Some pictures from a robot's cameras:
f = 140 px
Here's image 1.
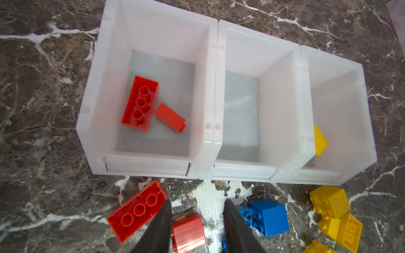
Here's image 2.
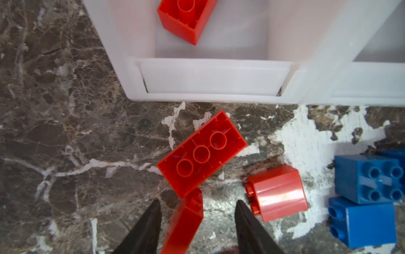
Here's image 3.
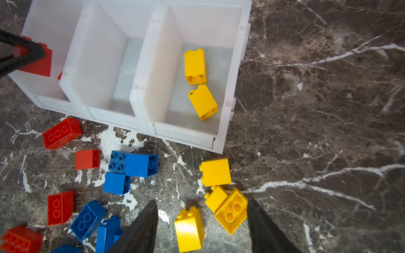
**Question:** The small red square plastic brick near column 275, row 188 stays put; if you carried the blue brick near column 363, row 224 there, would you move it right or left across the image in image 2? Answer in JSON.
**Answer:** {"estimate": "left"}

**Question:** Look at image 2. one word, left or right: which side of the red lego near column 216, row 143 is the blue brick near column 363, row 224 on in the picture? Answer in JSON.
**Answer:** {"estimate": "right"}

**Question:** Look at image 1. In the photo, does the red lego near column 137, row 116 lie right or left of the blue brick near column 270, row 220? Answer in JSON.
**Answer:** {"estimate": "left"}

